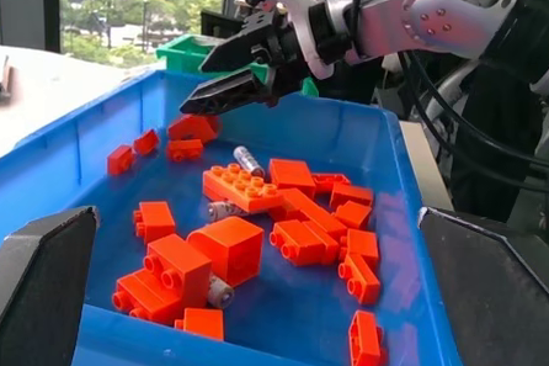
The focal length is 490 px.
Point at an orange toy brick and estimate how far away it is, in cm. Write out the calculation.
Pixel: (233, 242)
Opposite edges: (214, 223), (257, 274)
Size in the image = √((257 − 214)² + (274 − 223)²) = 67 px
Physical size ≈ 4.0 cm
Depth = focal length × physical size ÷ size in the image = 490 × 4.0 ÷ 67 = 29.3 cm
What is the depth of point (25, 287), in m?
0.069
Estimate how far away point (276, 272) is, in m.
0.297
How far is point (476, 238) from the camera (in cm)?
8.4
